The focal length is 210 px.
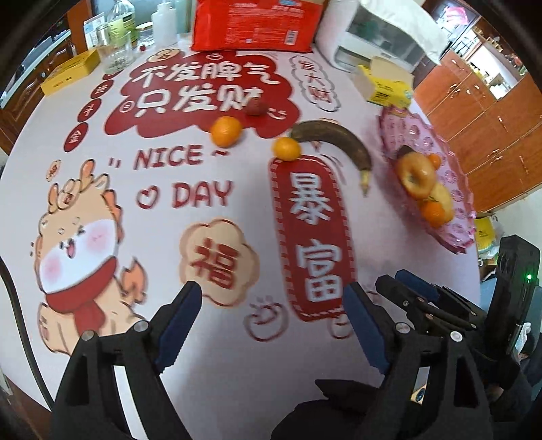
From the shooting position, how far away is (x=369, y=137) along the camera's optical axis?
0.322m

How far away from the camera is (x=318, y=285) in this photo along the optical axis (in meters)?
0.226

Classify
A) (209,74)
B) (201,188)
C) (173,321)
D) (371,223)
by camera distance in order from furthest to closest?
(209,74), (371,223), (201,188), (173,321)

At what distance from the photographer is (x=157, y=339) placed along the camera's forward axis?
67 mm

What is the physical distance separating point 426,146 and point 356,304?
0.412m

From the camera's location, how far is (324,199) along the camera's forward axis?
0.259m

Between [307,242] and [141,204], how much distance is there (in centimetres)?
20.0

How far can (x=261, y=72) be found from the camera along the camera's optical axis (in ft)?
1.043

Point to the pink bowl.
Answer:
(453, 190)

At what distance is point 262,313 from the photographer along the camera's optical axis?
20.5 centimetres

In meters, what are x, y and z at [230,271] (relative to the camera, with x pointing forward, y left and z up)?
(0.210, 0.041, -0.043)

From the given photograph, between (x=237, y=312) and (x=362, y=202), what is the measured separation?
0.218m

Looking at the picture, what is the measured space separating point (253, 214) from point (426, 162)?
23.7 centimetres

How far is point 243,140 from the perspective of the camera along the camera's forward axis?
0.851 ft

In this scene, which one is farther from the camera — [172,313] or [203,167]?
[203,167]

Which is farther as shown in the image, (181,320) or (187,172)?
(187,172)

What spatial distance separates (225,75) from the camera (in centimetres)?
29.8

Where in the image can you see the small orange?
(286,148)

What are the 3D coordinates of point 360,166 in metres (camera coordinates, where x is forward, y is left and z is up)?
(0.276, -0.133, 0.094)
